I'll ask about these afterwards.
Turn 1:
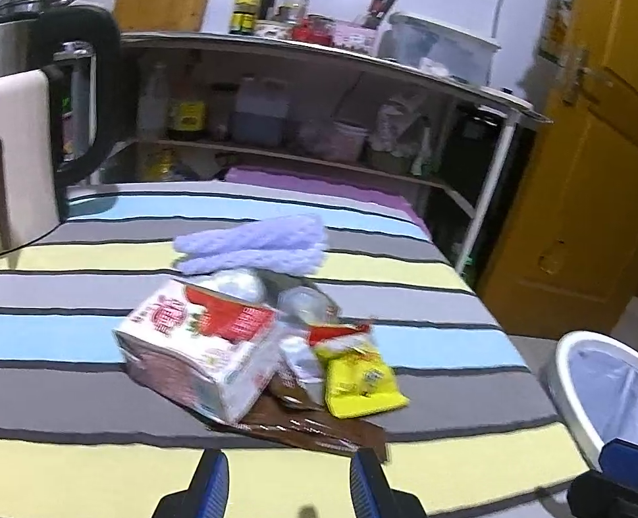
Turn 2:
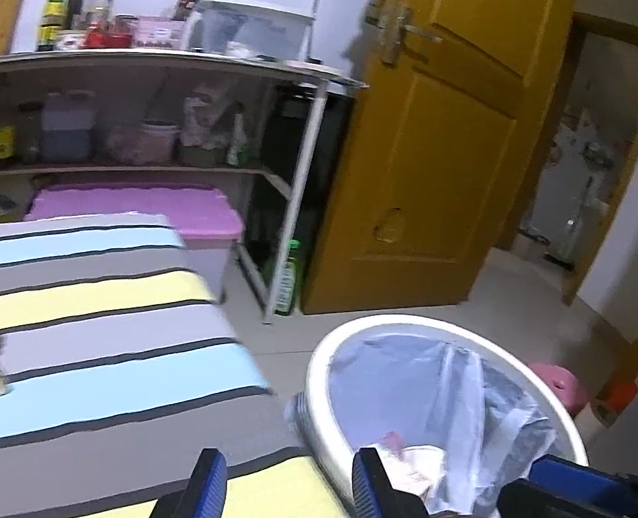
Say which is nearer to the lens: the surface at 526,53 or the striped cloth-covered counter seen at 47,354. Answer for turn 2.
Between the surface at 526,53 and the striped cloth-covered counter seen at 47,354, the lens is nearest to the striped cloth-covered counter seen at 47,354.
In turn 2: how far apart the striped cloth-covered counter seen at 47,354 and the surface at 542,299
distance from the striped cloth-covered counter seen at 47,354 to the surface at 542,299 is roughly 98.5 in
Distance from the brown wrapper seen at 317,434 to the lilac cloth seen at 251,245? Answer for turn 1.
Going straight from the lilac cloth seen at 251,245 to the brown wrapper seen at 317,434 covers 5.4 in.
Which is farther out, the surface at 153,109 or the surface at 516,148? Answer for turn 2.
Between the surface at 153,109 and the surface at 516,148, the more distant from the lens is the surface at 516,148.
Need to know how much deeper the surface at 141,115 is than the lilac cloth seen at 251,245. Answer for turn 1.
Relative to the lilac cloth seen at 251,245, the surface at 141,115 is further back by 32.2 in.
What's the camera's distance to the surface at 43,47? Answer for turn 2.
The camera is separated from the surface at 43,47 by 33.8 in.
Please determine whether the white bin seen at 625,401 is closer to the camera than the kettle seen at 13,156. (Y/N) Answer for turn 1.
N.
